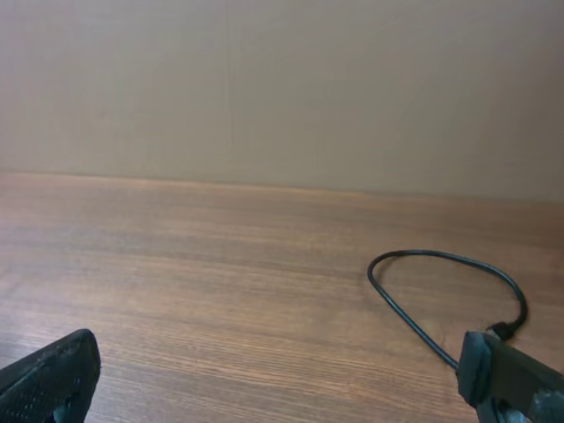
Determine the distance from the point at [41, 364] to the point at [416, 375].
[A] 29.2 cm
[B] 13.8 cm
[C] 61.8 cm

A

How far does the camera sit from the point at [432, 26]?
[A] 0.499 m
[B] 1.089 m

A

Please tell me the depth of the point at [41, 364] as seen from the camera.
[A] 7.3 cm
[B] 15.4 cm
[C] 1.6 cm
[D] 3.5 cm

A

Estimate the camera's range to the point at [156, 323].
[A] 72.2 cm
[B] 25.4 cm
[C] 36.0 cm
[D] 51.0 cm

C

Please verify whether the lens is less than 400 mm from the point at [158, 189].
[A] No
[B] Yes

A

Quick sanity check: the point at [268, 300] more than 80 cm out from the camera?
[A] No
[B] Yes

A

